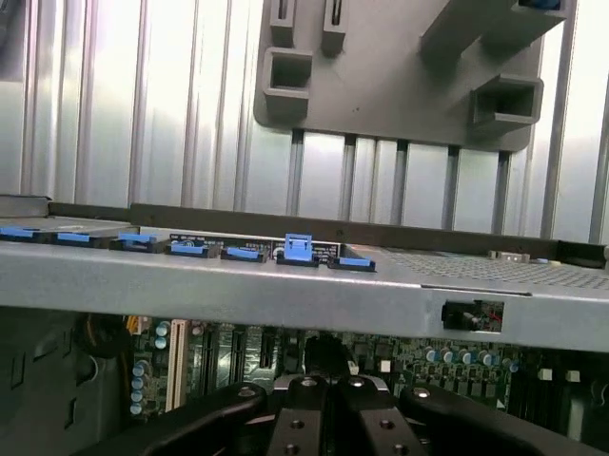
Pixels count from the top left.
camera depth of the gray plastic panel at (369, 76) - 27.6 cm
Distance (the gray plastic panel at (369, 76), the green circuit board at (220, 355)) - 23.1 cm
